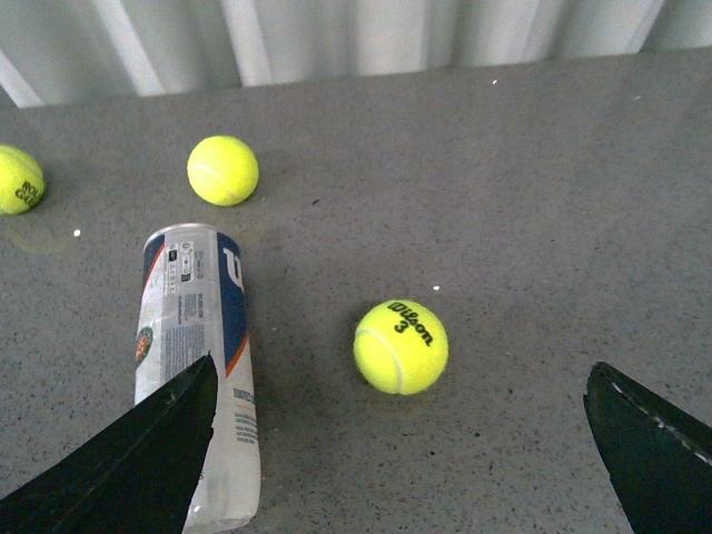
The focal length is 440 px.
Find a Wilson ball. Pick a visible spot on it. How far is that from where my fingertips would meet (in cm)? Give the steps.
Where the fingertips would meet: at (391, 371), depth ≈ 10.0 cm
Wilson ball: at (401, 346), depth ≈ 29.5 cm
Ahead = object depth - fingertip depth = 29.5 - 10.0 = 19.5 cm
Right of the fingertips ≈ 2.2 cm
Down from the fingertips ≈ 2.7 cm
Straight-line distance = sqrt(ahead^2 + right^2 + down^2) = sqrt(19.5^2 + 2.2^2 + 2.7^2) = 19.8 cm
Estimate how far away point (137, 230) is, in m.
0.442
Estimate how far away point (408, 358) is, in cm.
29.3
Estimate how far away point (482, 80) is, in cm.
58.3
